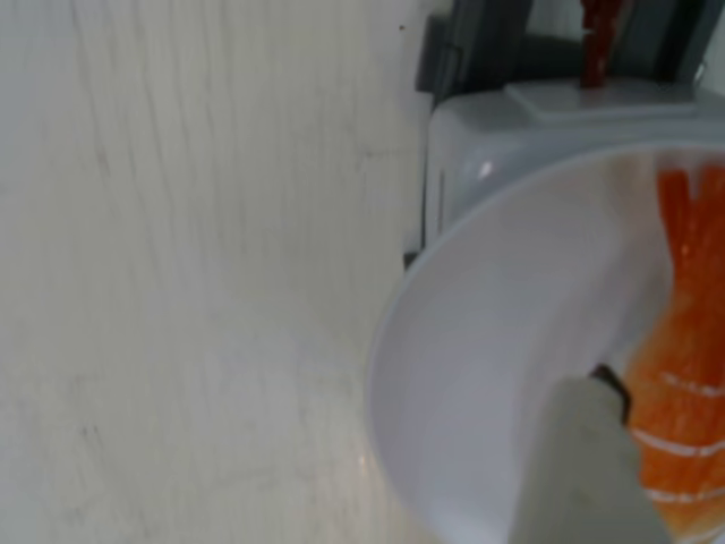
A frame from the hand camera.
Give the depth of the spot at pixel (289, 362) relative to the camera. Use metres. The spot at pixel (289, 362) sits about 0.137 m away.
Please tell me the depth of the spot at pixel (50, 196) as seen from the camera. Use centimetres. 10.9 cm or so.
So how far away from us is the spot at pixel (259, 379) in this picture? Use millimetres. The spot at pixel (259, 379) sits about 138 mm away.
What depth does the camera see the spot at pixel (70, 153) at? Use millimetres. Its depth is about 106 mm.
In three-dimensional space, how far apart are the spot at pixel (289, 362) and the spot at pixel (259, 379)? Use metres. I get 0.012 m.
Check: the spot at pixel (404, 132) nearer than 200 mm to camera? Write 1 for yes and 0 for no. 1
